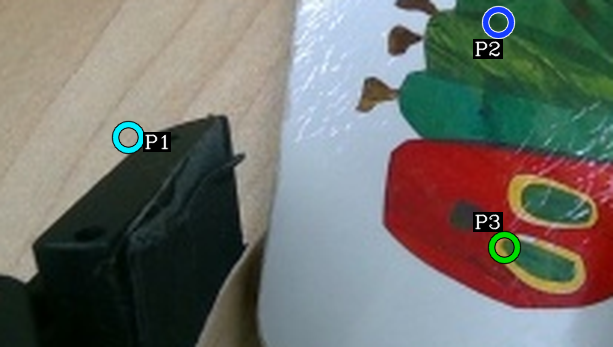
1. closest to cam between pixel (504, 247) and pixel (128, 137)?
Pixel (504, 247)
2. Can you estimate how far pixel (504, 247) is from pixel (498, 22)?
Roughly 0.042 meters
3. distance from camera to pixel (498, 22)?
Roughly 0.112 meters
